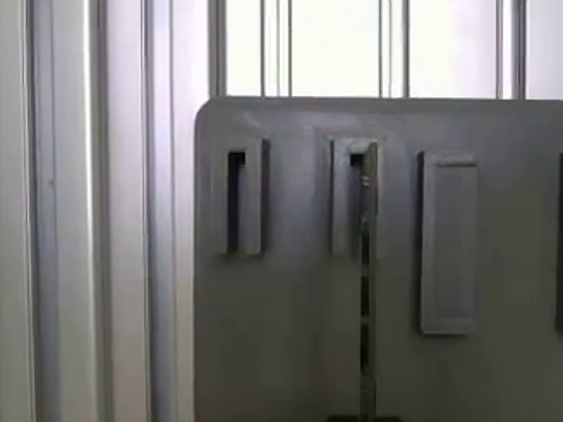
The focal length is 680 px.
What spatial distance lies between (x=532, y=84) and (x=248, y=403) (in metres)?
0.143

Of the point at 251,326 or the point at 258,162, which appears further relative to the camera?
the point at 251,326

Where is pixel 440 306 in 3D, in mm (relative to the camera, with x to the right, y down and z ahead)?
(50, 30, 210)

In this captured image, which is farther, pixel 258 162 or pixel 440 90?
pixel 440 90

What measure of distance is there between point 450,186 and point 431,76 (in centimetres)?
4.0

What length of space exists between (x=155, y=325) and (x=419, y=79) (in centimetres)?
12.2

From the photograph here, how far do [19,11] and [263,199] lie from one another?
0.105m

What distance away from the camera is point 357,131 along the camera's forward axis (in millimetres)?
220

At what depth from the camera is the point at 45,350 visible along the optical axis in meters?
0.235

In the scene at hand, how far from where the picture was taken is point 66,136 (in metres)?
0.231

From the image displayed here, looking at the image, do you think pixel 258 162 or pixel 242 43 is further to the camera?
pixel 242 43

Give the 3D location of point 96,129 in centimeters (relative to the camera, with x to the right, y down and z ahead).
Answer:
(-6.2, -2.7, 23.2)

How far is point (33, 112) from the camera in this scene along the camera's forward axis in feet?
0.766

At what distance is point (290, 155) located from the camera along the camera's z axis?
220mm

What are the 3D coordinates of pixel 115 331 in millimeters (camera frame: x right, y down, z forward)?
(-56, 41, 231)

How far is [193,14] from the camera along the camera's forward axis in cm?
23.0

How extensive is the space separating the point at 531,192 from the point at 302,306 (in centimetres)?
8.3

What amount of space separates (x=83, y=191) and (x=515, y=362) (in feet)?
0.509

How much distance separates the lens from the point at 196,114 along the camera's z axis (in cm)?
22.4

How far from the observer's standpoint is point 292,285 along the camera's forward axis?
22.0 cm

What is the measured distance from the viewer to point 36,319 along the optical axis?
234 millimetres
